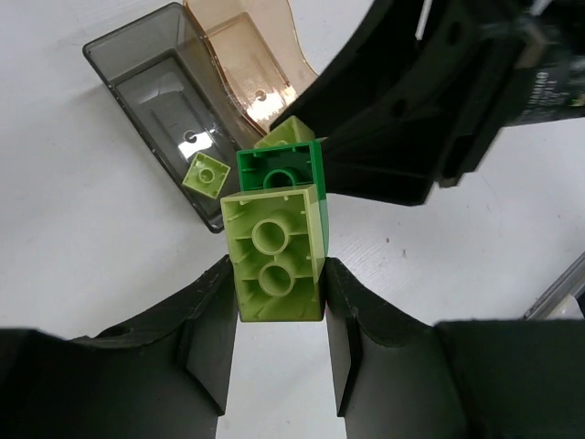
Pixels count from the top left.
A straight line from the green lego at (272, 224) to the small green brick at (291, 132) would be 85 mm long.
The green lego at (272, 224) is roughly 34 mm across.
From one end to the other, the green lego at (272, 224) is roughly 48 mm.
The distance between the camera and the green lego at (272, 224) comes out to 130 mm.
